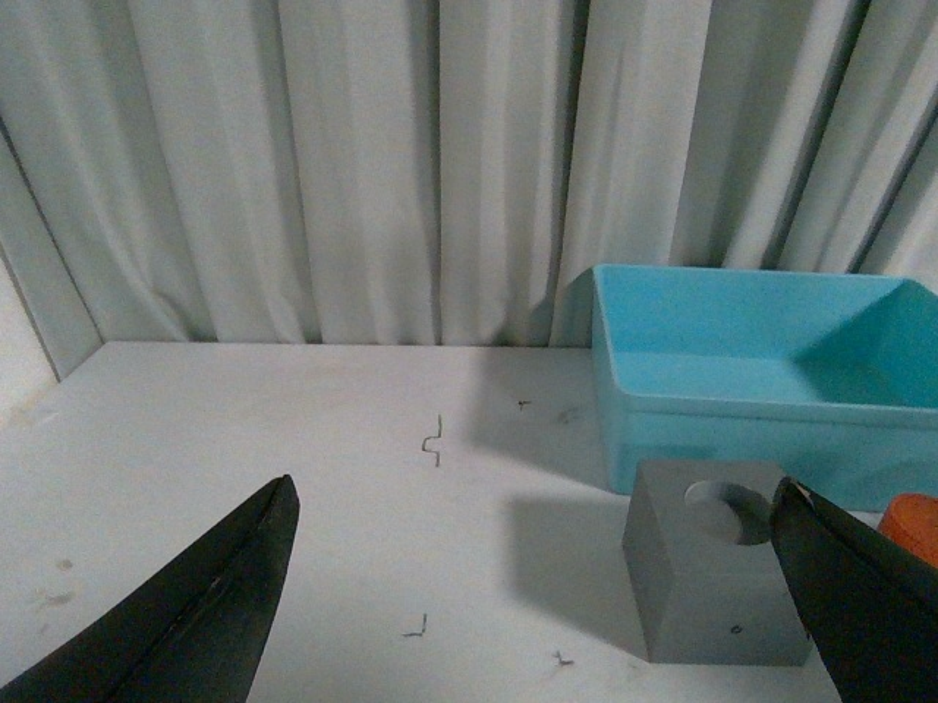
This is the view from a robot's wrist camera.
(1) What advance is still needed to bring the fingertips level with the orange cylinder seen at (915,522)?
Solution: 6.3 inches along the approach axis.
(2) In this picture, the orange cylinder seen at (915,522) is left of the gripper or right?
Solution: Going by the photo, right.
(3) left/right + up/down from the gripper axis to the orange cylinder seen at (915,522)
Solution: Shift 9.6 inches to the right and 6.9 inches down.
